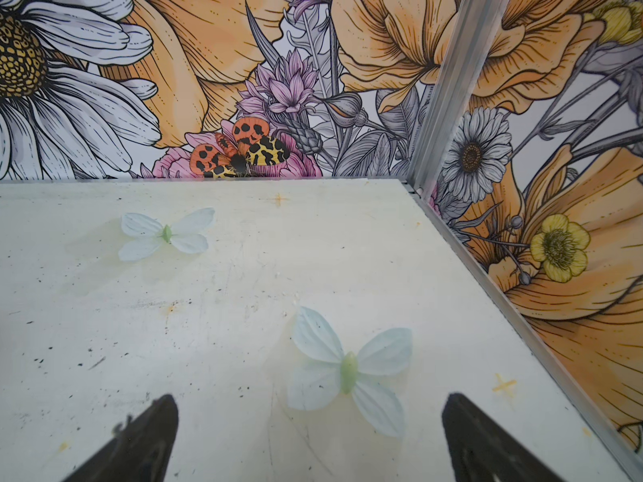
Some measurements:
[INFO] depth to the pale printed butterfly at (348, 369): 21.1 cm
[INFO] depth of the surface at (293, 86): 37.8 cm
[INFO] depth to the surface at (430, 201): 49.1 cm
[INFO] the surface at (603, 421) camera range: 25.6 cm
